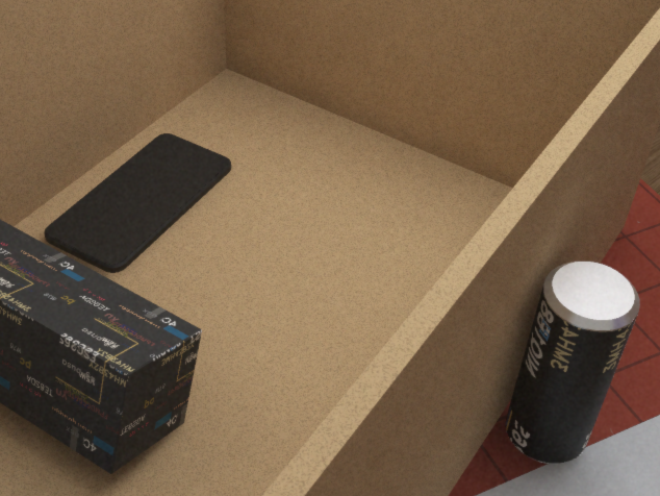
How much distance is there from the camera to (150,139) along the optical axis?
0.836 meters

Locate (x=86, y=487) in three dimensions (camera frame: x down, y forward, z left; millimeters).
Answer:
(144, 587, 147)

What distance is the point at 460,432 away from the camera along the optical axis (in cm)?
54.7

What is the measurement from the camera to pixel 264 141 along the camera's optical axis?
2.757 feet

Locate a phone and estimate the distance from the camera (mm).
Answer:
(137, 202), 764 mm

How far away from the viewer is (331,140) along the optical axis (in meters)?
0.846

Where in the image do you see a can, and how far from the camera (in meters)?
(569,360), 0.547 meters

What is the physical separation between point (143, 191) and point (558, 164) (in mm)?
390

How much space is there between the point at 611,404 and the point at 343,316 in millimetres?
192

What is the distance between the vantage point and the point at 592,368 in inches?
21.60

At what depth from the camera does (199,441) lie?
2.017ft

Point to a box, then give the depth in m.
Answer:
(47,336), 0.560 m

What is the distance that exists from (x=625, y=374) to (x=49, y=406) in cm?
38.2

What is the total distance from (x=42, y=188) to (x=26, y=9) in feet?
0.485

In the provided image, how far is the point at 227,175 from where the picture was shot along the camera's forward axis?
2.641ft

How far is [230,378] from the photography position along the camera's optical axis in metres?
0.652

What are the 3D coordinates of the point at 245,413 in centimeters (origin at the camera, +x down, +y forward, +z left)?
(10.7, 63.2, 5.5)
